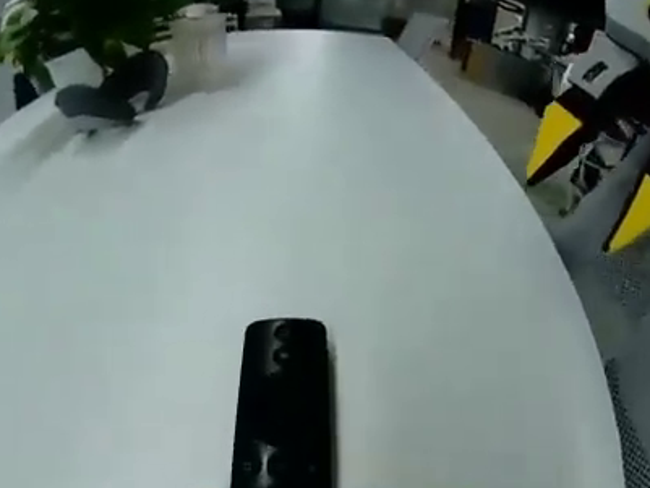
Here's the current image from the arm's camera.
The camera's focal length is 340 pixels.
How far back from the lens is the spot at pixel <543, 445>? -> 0.122 metres, roughly.
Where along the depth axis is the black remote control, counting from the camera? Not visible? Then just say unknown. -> About 0.094 metres.
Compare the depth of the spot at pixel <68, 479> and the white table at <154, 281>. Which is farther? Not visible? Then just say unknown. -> The white table at <154, 281> is more distant.
